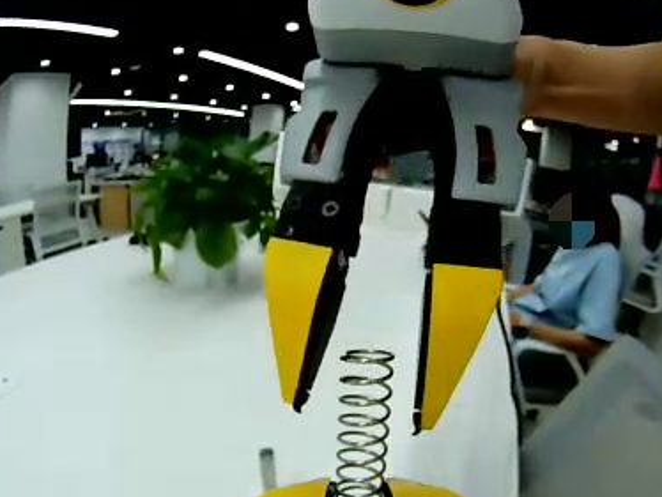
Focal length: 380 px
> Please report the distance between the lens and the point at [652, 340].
Maybe 1784 mm.
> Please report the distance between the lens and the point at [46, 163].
Maybe 4072 mm.
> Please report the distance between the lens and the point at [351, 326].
Maybe 583 mm.
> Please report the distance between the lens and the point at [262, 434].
Maybe 330 mm.
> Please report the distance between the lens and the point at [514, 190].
Maybe 110 mm.
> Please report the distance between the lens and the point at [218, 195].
Maybe 608 mm.
